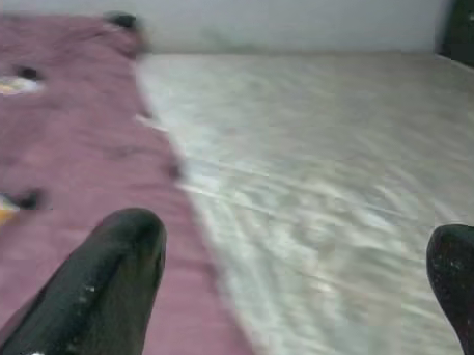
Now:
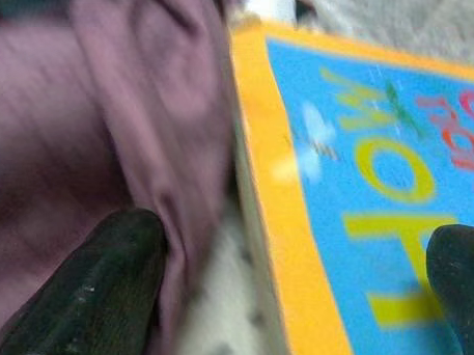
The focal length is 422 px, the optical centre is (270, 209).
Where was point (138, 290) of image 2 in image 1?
on the gripper
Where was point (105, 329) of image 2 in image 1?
on the gripper
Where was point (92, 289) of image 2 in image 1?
on the gripper
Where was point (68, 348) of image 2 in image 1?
on the gripper
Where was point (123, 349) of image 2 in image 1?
on the gripper
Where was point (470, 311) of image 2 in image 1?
on the gripper
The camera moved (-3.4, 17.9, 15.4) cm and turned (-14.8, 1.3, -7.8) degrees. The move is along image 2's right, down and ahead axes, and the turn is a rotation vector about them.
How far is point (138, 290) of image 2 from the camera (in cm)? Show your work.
In image 1: it moves with the camera, so can't triangulate
Depth ≈ 7.8 cm
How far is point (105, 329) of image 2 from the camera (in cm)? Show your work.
In image 1: it moves with the camera, so can't triangulate
Depth ≈ 6.5 cm
